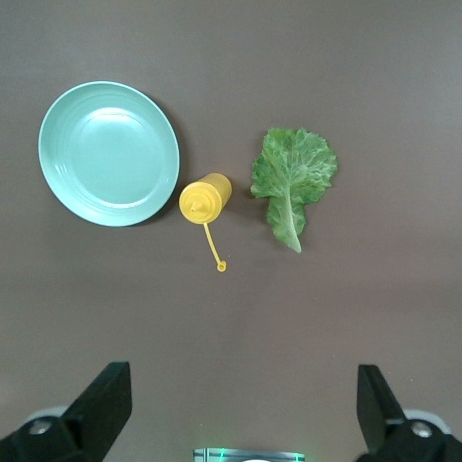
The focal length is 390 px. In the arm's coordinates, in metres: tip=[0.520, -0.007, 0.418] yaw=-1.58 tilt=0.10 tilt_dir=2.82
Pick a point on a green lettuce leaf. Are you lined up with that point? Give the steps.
Green lettuce leaf: pixel (296, 163)
Where the gripper would land: (272, 214)
Error right in the image ~ 0.034 m
Error up in the image ~ 0.071 m
Image right, in the arm's axes = (cos(yaw), sin(yaw)) = (cos(-1.58), sin(-1.58)) = (-0.009, -1.000)
Image up, in the arm's axes = (-sin(yaw), cos(yaw)) = (1.000, -0.009)
Move = error right * image right + error up * image up = 0.034 * (-0.009, -1.000) + 0.071 * (1.000, -0.009) = (0.071, -0.035) m
Goal = tip + move = (0.520, -0.007) + (0.071, -0.035) = (0.591, -0.042) m
Length of the move = sqrt(0.071**2 + (-0.035)**2) = 0.079 m
Lined up (within 0.02 m)? 0.079 >= 0.02, so no
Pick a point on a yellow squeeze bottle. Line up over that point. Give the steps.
Yellow squeeze bottle: pixel (205, 196)
Where the gripper would land: (272, 214)
Error right in the image ~ -0.069 m
Error up in the image ~ 0.042 m
Image right, in the arm's axes = (cos(yaw), sin(yaw)) = (cos(-1.58), sin(-1.58)) = (-0.009, -1.000)
Image up, in the arm's axes = (-sin(yaw), cos(yaw)) = (1.000, -0.009)
Move = error right * image right + error up * image up = -0.069 * (-0.009, -1.000) + 0.042 * (1.000, -0.009) = (0.043, 0.069) m
Goal = tip + move = (0.520, -0.007) + (0.043, 0.069) = (0.563, 0.062) m
Length of the move = sqrt(0.043**2 + 0.069**2) = 0.081 m
Lined up before moving (within 0.02 m)? 0.081 >= 0.02, so no
